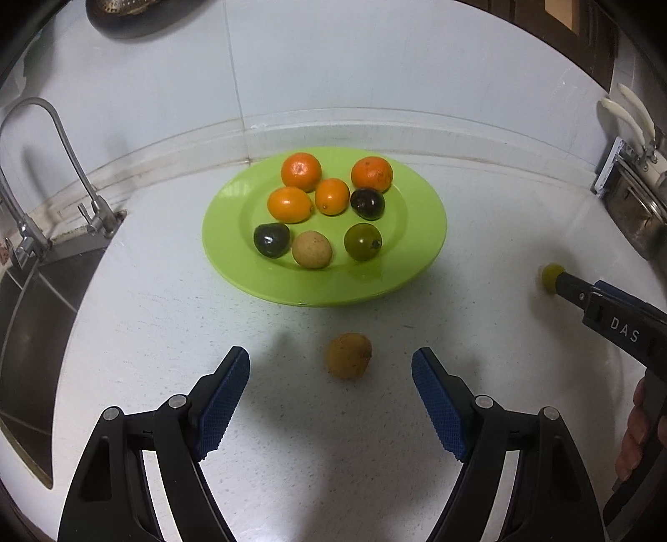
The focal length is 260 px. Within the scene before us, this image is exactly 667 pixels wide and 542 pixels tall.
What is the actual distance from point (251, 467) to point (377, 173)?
24.9cm

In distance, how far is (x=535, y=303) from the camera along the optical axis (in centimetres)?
17.2

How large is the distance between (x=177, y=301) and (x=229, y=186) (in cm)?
13.0

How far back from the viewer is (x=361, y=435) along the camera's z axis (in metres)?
0.127

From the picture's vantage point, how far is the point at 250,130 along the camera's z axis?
0.928ft

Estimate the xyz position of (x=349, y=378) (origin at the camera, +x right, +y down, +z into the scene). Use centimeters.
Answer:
(1.1, 5.4, 13.8)

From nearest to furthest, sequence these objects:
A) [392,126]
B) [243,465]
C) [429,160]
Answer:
[243,465] → [392,126] → [429,160]

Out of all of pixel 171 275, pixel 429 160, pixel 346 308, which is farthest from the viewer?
pixel 429 160

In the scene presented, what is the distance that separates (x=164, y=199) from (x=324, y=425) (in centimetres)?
32.6

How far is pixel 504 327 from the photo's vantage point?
0.162m

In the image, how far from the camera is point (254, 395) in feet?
0.464

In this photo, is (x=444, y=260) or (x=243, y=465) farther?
(x=444, y=260)

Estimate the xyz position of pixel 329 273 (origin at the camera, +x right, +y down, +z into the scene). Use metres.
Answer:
(-0.001, -0.007, 0.181)

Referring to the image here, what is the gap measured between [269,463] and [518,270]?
0.252 metres

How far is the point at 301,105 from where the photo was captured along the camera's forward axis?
267 millimetres

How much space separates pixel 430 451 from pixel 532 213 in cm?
30.6

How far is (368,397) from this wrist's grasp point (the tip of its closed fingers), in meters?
0.041

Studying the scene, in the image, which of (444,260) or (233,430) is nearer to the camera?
(233,430)

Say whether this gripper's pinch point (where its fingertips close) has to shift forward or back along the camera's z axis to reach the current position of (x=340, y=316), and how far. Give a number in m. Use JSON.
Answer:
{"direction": "forward", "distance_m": 0.042}

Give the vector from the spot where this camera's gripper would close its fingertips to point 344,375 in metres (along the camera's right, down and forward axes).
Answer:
(0.008, 0.016, 0.005)

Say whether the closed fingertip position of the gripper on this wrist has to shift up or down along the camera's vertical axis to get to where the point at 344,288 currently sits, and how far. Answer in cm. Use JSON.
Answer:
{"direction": "up", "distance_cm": 3.1}

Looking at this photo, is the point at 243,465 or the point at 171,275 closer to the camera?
the point at 243,465

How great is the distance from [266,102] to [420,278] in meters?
0.279

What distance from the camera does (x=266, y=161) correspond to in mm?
266

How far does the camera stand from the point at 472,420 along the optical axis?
6.4cm

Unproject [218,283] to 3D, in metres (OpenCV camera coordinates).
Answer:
(-0.090, 0.000, 0.192)

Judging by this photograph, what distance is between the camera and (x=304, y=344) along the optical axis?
161 mm
